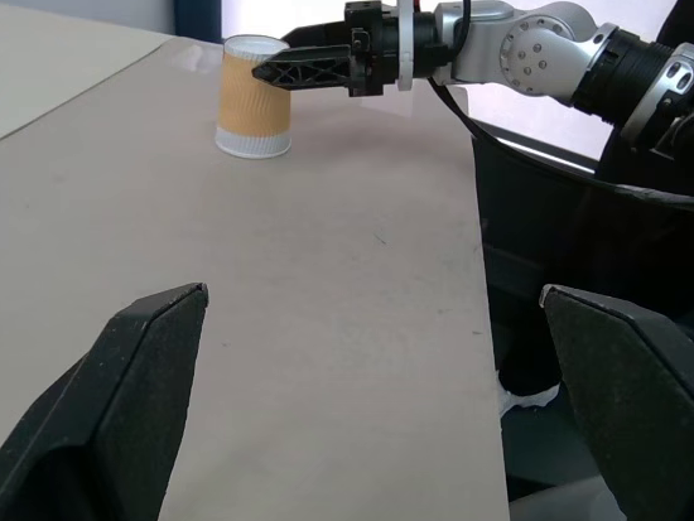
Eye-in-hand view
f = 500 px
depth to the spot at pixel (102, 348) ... 70mm
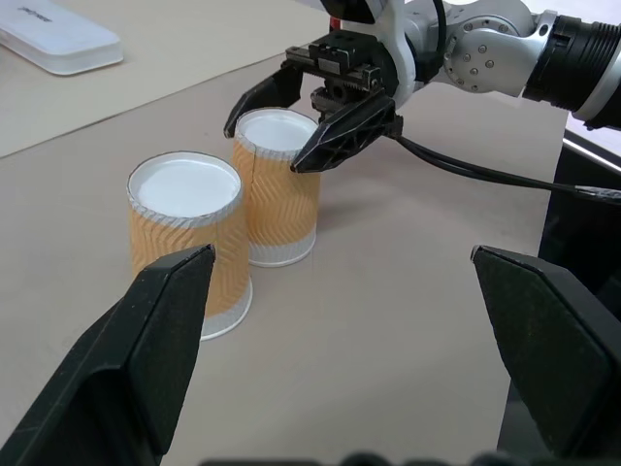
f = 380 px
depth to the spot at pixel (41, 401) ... 56mm
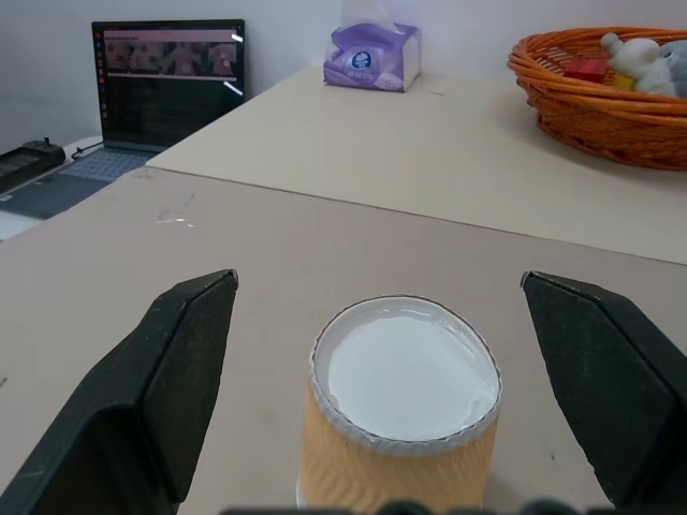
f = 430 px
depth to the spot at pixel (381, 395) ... 113mm
